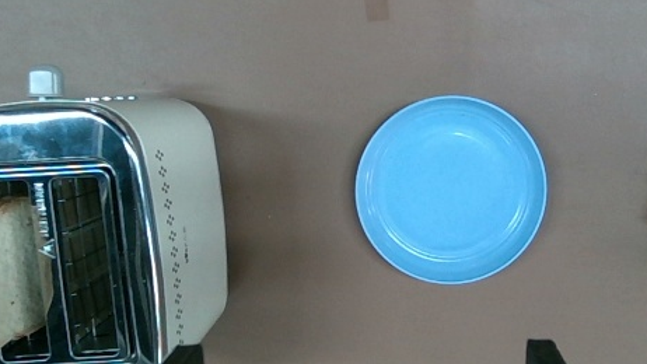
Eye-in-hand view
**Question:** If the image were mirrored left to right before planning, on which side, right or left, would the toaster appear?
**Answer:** right

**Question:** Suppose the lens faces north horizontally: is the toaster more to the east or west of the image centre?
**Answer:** west

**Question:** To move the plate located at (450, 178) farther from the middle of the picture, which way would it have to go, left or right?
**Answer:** right

